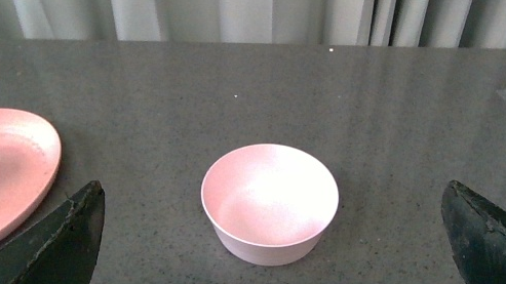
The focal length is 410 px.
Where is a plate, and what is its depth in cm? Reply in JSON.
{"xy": [16, 145], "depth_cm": 48.1}
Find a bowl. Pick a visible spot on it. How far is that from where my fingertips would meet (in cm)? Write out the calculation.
Where the fingertips would meet: at (271, 192), depth ≈ 10.0 cm
Bowl: at (270, 196), depth ≈ 41.9 cm
Ahead = object depth − fingertip depth = 41.9 − 10.0 = 31.9 cm
Right of the fingertips ≈ 2.4 cm
Down from the fingertips ≈ 7.5 cm
Straight-line distance = √(ahead² + right² + down²) = √(31.9² + 2.4² + 7.5²) = 32.9 cm
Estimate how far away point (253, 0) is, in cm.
67.4
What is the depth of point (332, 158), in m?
0.469
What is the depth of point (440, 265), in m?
0.351
